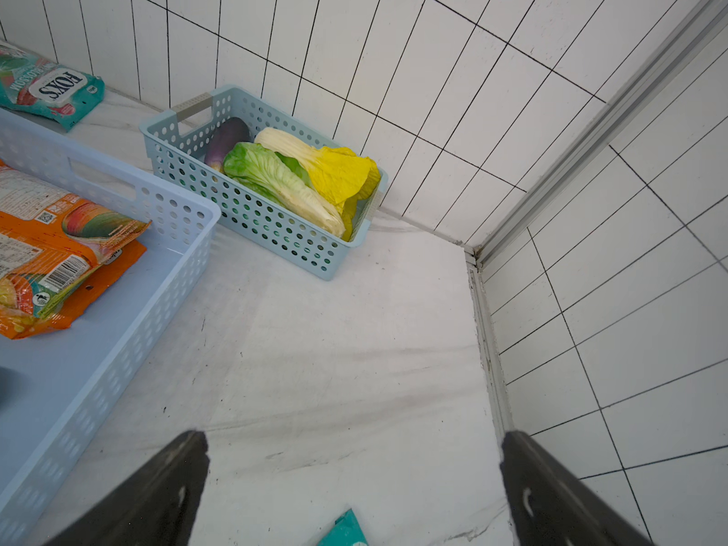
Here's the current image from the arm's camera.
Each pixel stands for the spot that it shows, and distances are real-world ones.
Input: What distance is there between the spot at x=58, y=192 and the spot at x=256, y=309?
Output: 22.9 centimetres
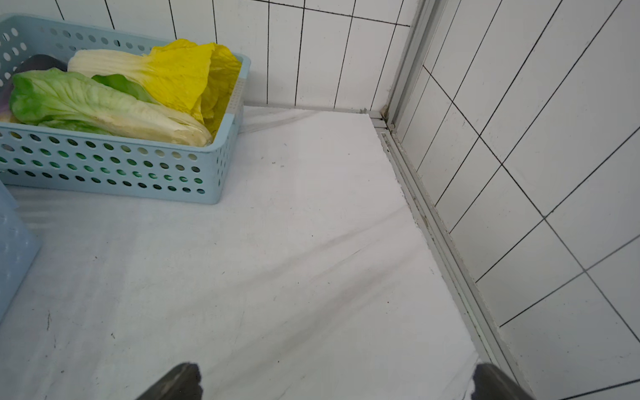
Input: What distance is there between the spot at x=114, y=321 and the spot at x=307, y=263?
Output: 17.7 centimetres
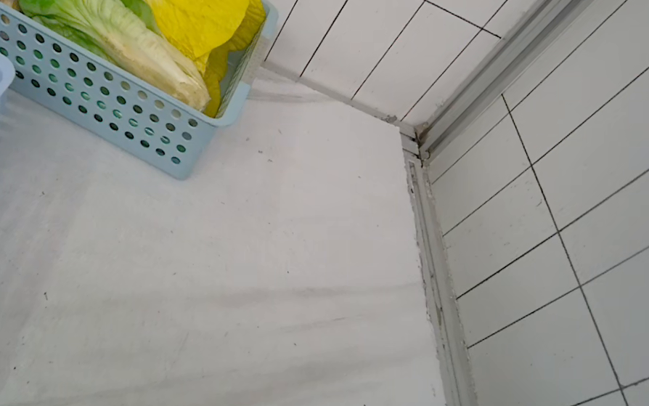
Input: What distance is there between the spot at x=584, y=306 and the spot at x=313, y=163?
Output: 26.0 centimetres
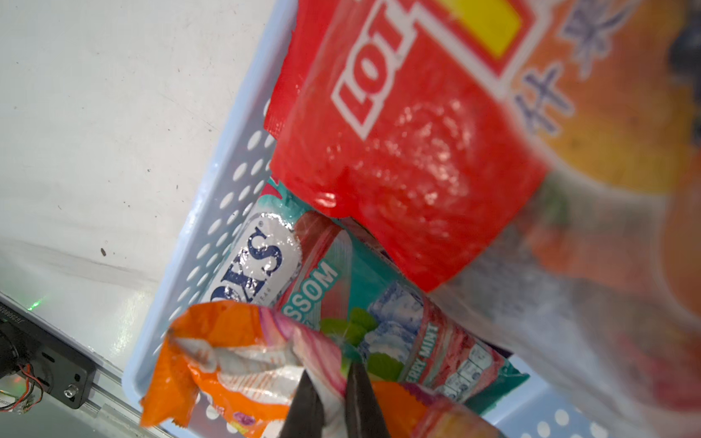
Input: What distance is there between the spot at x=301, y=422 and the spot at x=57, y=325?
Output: 35.1 centimetres
